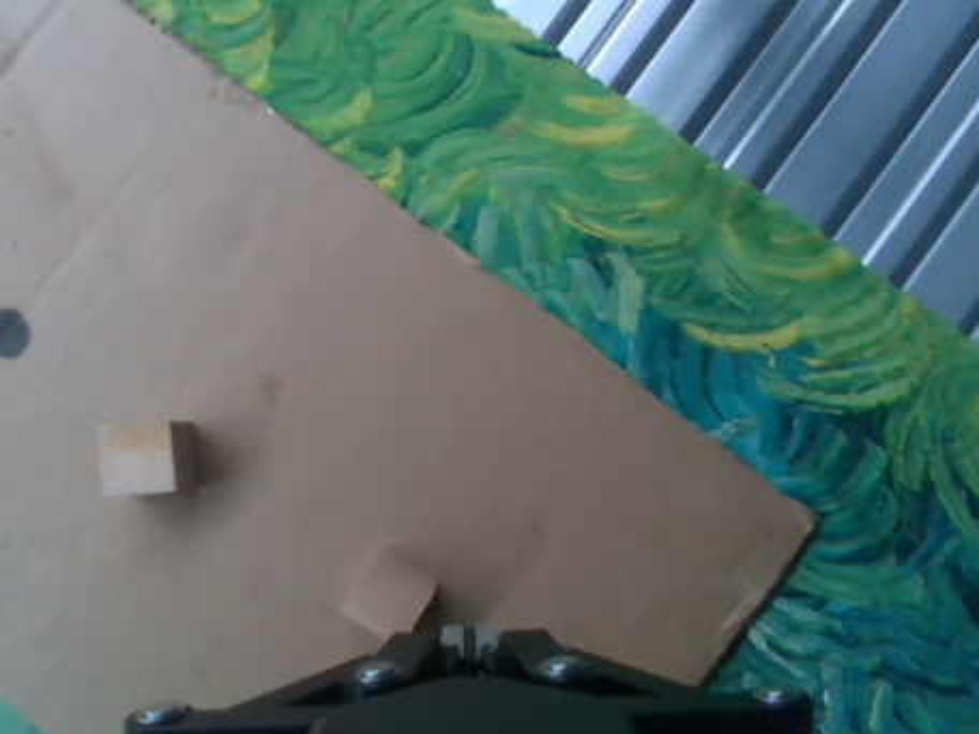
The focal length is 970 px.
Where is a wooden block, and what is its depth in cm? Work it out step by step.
Pixel: (391, 591)
Endpoints: (369, 627), (411, 567)
Apparent span = sqrt((411 - 369)^2 + (627 - 567)^2) = 73 px
Physical span: about 3.0 cm
Distance from the camera = focal length * physical span / apparent span = 970 * 3.0 / 73 = 39.9 cm
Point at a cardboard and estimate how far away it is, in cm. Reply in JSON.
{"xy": [245, 301], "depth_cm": 44.7}
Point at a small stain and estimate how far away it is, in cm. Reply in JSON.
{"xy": [5, 329], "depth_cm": 44.5}
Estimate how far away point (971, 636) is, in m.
0.451
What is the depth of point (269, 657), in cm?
44.0
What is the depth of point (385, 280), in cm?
44.9
